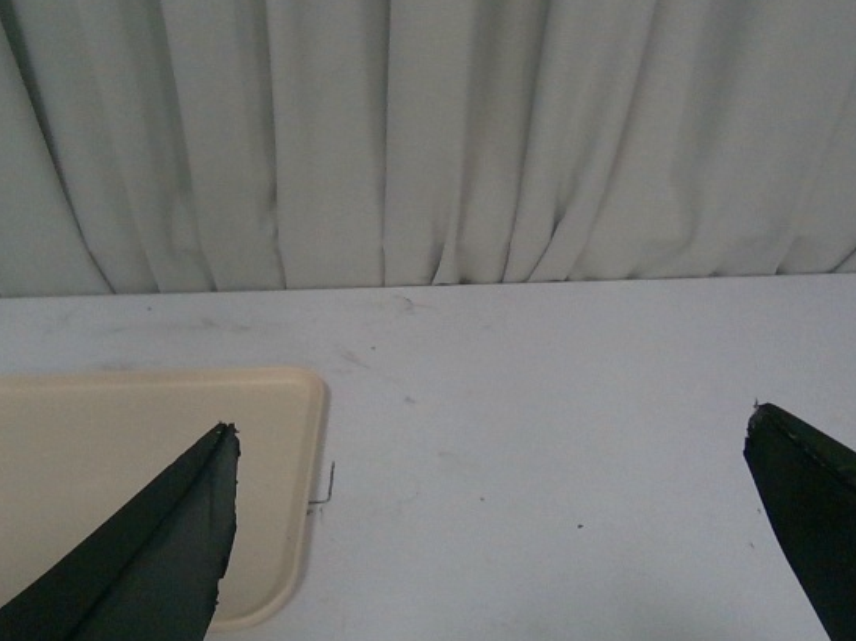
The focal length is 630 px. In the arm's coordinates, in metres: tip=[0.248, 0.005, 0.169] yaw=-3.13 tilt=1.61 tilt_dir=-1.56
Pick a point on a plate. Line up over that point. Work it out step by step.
Plate: pixel (102, 482)
Where the gripper would land: below the picture
Gap right in the picture ≈ -0.231 m
Gap up in the picture ≈ 0.239 m
Picture right, in the arm's axes = (cos(yaw), sin(yaw)) = (cos(-3.13), sin(-3.13)) = (-1.000, -0.012)
Picture up, in the arm's axes = (-sin(yaw), cos(yaw)) = (0.012, -1.000)
Move = gap right * picture right + gap up * picture up = -0.231 * (-1.000, -0.012) + 0.239 * (0.012, -1.000) = (0.234, -0.236) m
Goal = tip + move = (0.248, 0.005) + (0.234, -0.236) = (0.482, -0.231) m
Length of the move = sqrt(0.234^2 + (-0.236)^2) = 0.332 m
Already lined up (within 0.02 m)? 0.332 >= 0.02, so no
